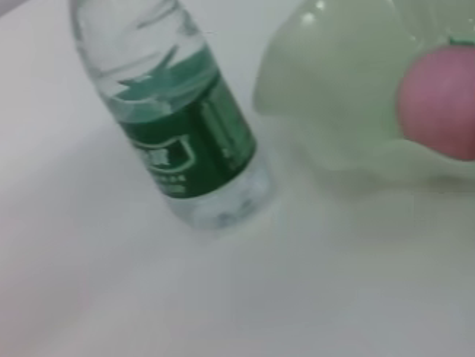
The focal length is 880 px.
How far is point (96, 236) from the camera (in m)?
0.512
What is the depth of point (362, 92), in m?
0.521
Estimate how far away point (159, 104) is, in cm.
42.9
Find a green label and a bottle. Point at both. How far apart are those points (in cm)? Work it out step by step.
Green label: pixel (197, 147), depth: about 44.5 cm
Bottle: pixel (150, 67), depth: about 42.3 cm
Gap in the image plane: about 4.3 cm
Depth gap = 44.5 - 42.3 = 2.2 cm
Straight-line distance = sqrt(gap in the image plane^2 + depth gap^2) = sqrt(4.3^2 + 2.2^2) = 4.8 cm
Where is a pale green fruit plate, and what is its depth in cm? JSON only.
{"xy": [335, 63], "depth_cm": 52.6}
